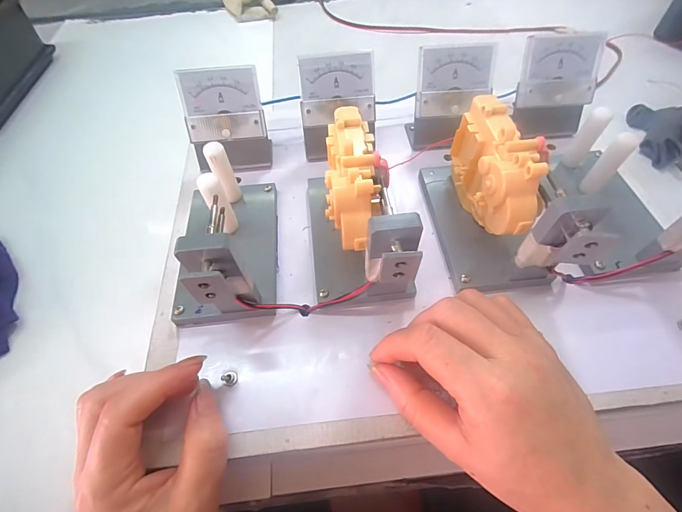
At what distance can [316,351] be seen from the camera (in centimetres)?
22.5

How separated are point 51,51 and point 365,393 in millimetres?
739

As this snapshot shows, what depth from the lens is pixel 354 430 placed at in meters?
0.199

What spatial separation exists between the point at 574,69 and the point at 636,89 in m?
0.302

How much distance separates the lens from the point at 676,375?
0.212 m

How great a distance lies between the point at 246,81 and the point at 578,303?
11.88 inches

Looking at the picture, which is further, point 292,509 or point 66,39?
point 66,39

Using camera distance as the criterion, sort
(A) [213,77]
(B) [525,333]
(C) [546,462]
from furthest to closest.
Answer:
(A) [213,77]
(B) [525,333]
(C) [546,462]

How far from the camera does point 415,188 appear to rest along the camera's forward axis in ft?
0.992

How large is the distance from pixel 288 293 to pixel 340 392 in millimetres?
78

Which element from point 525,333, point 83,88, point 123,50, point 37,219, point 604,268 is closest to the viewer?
point 525,333

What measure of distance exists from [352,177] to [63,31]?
2.431 feet

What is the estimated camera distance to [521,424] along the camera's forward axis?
153 mm

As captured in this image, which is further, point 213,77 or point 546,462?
point 213,77

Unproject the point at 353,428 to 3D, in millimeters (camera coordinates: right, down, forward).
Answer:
(7, 100, 199)

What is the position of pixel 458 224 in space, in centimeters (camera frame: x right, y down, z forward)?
(9.2, -2.5, 26.9)

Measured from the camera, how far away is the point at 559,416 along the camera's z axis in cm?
16.0

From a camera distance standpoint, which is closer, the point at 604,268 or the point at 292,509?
the point at 604,268

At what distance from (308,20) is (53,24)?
465mm

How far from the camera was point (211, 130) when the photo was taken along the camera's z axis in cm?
29.4

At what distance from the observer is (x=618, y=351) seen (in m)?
0.222

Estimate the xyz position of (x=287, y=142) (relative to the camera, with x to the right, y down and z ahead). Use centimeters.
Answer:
(-5.3, -11.2, 33.8)

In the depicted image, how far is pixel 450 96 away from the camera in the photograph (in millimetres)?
300
